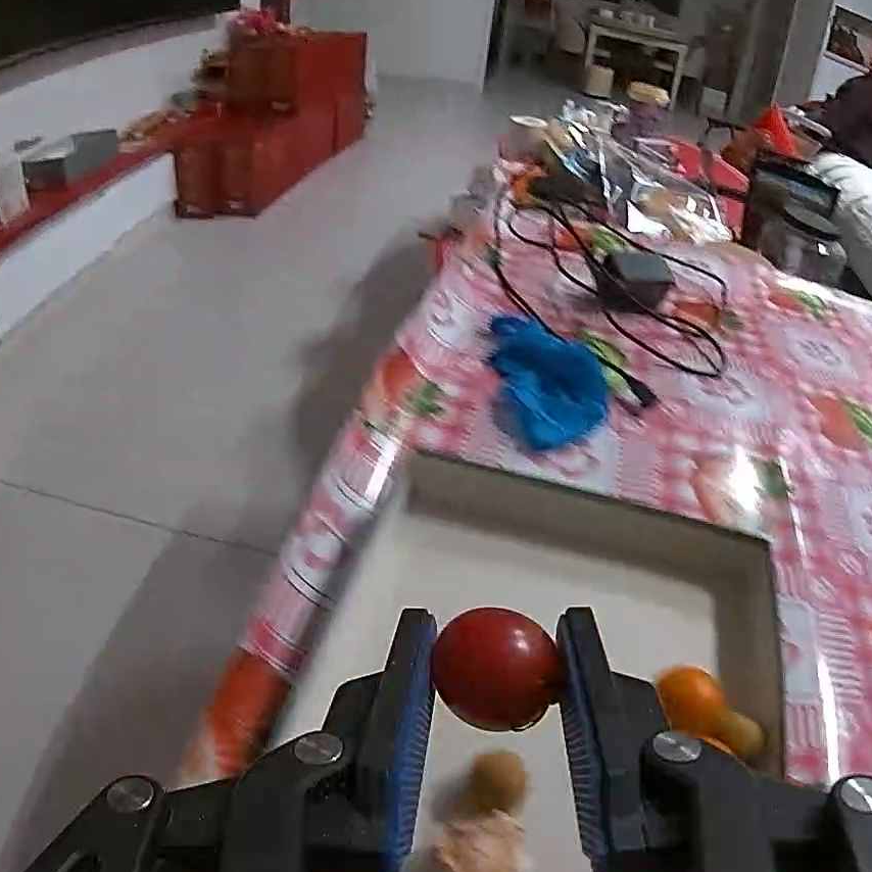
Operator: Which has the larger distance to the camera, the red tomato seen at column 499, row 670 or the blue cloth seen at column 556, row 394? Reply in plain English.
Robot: the blue cloth
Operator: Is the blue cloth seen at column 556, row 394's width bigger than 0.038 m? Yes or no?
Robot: Yes.
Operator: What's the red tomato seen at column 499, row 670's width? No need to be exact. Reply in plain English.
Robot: Around 0.02 m, I'd say.
